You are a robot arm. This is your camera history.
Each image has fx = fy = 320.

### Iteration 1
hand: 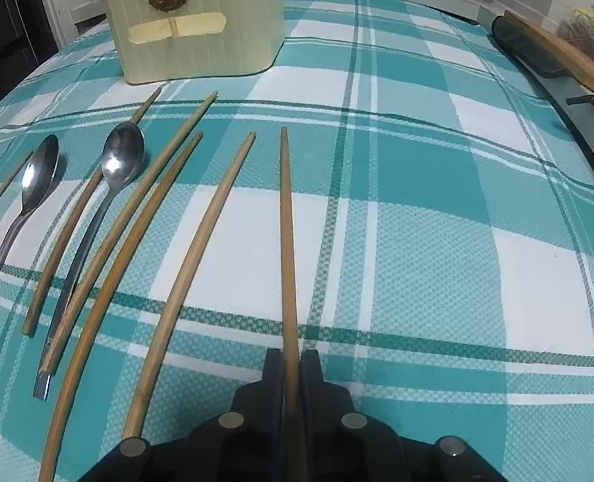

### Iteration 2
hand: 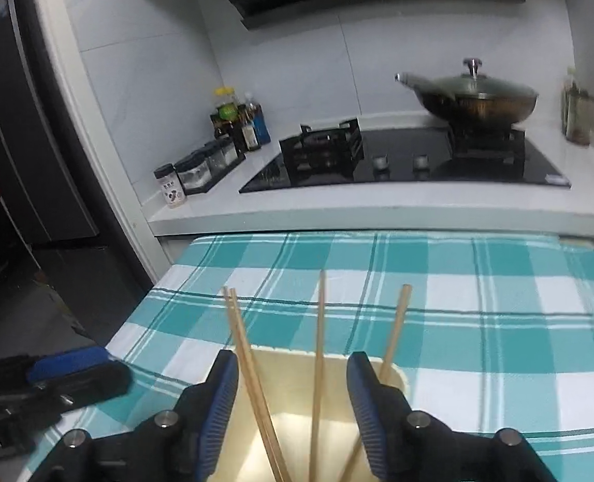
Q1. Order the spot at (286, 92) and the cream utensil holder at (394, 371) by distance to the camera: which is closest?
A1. The cream utensil holder at (394, 371).

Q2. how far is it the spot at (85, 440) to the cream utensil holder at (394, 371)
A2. Around 199 millimetres.

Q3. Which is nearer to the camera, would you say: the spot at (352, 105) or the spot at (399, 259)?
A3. The spot at (399, 259).

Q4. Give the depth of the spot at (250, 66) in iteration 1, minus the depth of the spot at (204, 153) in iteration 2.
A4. -594 millimetres.

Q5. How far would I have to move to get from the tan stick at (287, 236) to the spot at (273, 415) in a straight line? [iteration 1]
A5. Around 100 millimetres.

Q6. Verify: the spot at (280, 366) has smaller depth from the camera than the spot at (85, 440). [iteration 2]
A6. No.

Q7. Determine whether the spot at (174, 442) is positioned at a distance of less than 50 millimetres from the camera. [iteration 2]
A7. No.

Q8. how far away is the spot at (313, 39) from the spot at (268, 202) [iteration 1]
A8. Around 273 millimetres.

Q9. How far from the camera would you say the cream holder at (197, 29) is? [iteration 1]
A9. Around 225 millimetres.

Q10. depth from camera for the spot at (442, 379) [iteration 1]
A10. Around 118 millimetres.

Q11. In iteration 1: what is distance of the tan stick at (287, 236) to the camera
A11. Around 160 millimetres.

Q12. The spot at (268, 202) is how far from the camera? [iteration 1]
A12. Around 174 millimetres.

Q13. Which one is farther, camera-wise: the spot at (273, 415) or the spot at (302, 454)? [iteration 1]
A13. The spot at (302, 454).

